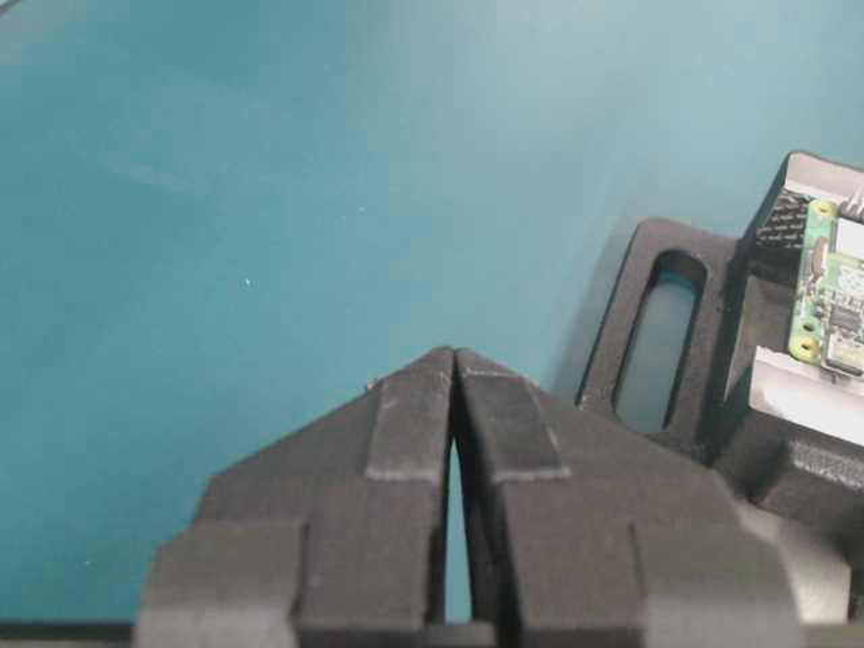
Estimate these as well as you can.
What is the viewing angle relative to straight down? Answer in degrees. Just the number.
37

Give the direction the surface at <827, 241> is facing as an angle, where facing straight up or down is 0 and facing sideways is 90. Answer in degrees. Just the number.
8

